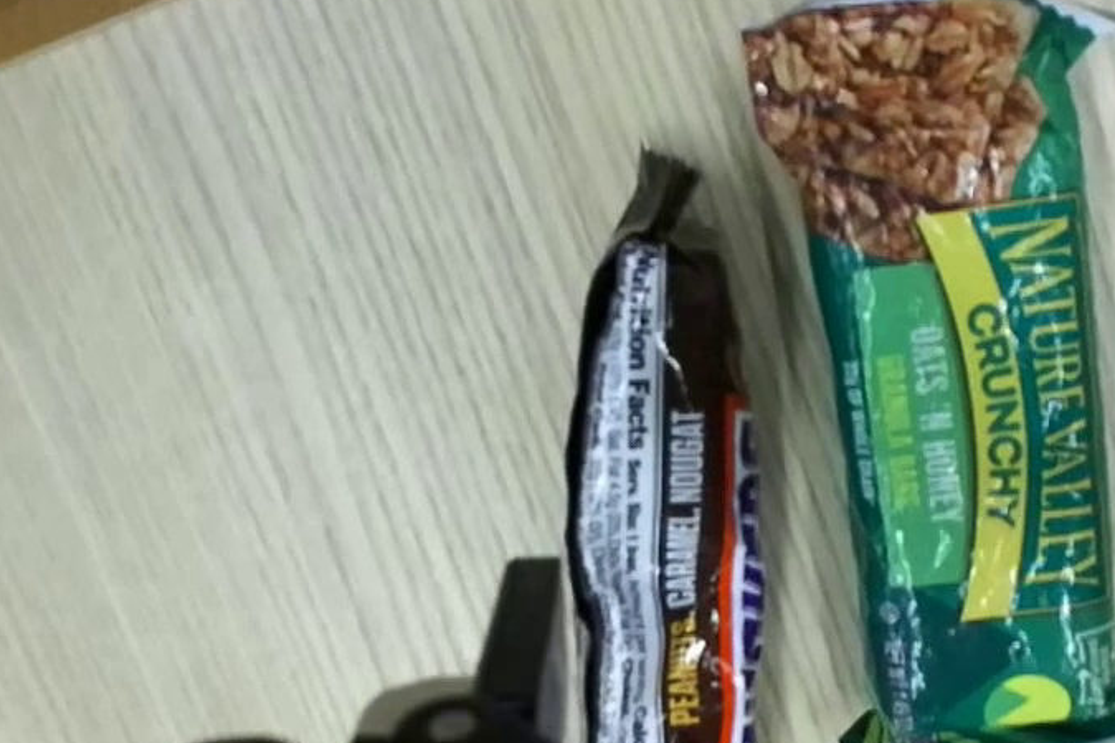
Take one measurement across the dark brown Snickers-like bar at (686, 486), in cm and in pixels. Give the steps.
Actual size ~ 3.3 cm
Opposite edges: (568, 492), (759, 483)
Apparent size = sqrt((759 - 568)**2 + (492 - 483)**2) = 191 px
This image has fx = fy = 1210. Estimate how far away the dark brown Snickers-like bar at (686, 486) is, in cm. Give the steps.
Distance = focal length * actual size / apparent size = 1210 * 3.3 / 191 = 20.9 cm
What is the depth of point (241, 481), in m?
0.23
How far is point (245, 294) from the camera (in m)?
0.22
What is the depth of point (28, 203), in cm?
22.3
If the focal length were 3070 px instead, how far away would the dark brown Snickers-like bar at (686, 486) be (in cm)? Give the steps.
Distance = focal length * actual size / apparent size = 3070 * 3.3 / 191 = 53.0 cm
